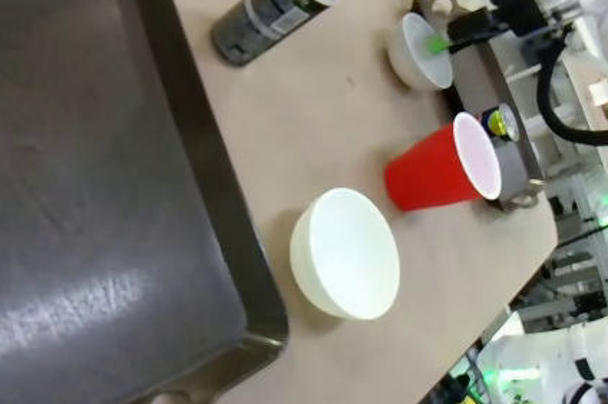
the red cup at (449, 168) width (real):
8cm.
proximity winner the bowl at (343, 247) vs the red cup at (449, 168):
The bowl.
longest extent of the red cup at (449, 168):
13cm.
